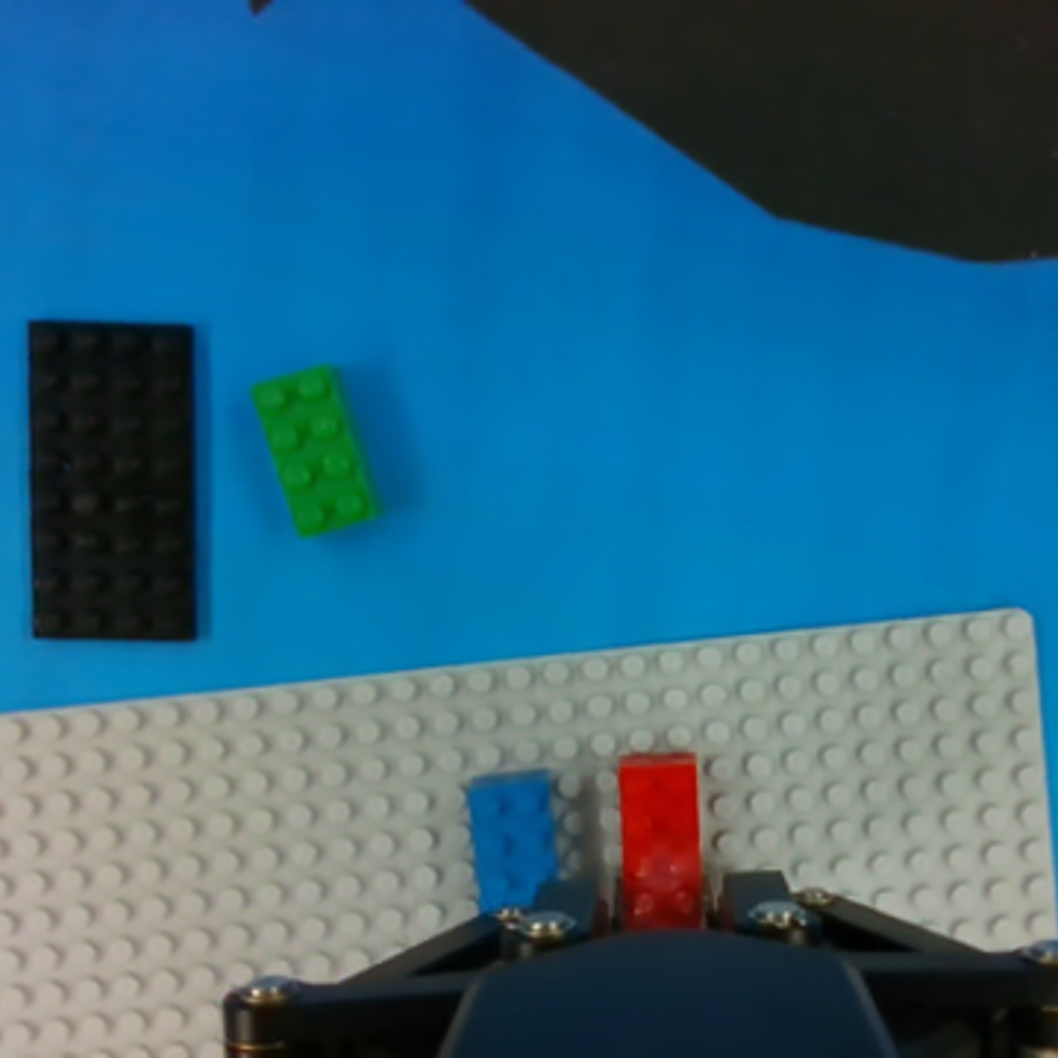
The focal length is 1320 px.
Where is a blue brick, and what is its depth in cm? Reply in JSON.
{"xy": [509, 797], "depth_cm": 26.6}
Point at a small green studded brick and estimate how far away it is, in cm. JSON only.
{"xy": [301, 401], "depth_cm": 26.4}
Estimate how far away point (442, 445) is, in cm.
27.4
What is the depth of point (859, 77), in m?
0.269
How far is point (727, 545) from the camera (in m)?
0.277
